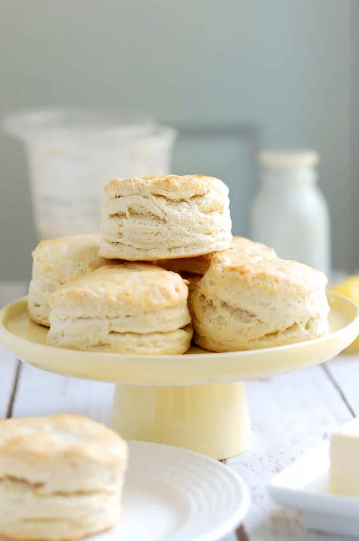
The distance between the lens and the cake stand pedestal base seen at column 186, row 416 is 57.9 cm.
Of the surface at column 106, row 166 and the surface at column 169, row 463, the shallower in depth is the surface at column 169, row 463.
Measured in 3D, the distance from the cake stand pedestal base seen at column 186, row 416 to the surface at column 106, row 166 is 32.0 cm.
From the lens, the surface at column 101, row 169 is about 85.6 cm away.
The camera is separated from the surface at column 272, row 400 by 66.6 cm.
